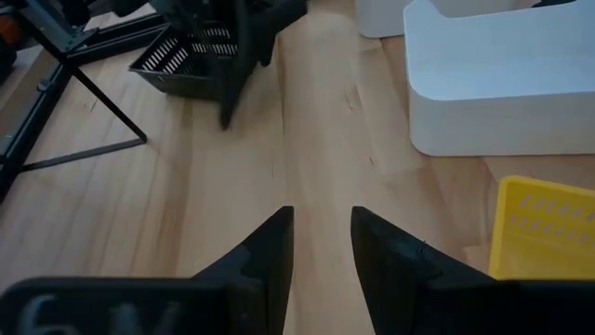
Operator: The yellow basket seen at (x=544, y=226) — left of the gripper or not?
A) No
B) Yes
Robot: A) No
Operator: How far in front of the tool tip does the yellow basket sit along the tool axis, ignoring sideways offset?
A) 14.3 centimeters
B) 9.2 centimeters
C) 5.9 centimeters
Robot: B) 9.2 centimeters
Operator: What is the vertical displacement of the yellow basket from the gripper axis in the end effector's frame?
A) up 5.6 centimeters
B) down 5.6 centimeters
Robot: B) down 5.6 centimeters
